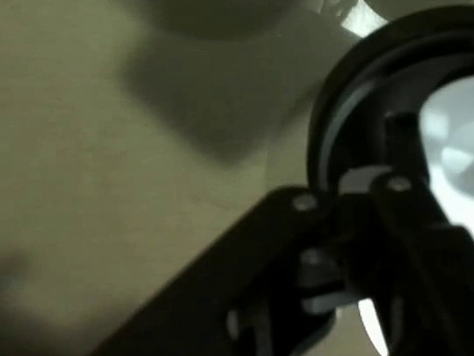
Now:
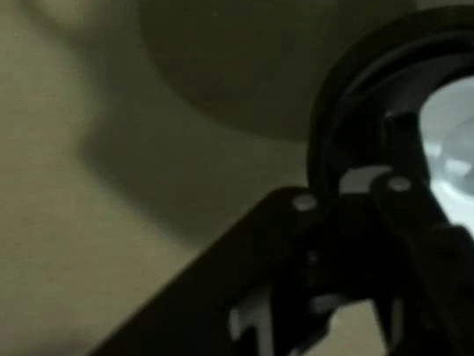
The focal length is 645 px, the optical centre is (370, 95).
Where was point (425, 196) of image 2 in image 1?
on the gripper
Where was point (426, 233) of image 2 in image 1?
on the gripper
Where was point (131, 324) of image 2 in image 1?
on the gripper
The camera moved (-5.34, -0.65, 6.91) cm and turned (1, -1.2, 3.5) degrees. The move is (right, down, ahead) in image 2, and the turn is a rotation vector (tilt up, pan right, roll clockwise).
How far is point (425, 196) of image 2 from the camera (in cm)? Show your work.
Match in image 1: it moves with the camera, so can't triangulate
Depth by eye ≈ 12.6 cm
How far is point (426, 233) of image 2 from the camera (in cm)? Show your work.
Match in image 1: it moves with the camera, so can't triangulate
Depth by eye ≈ 10.4 cm
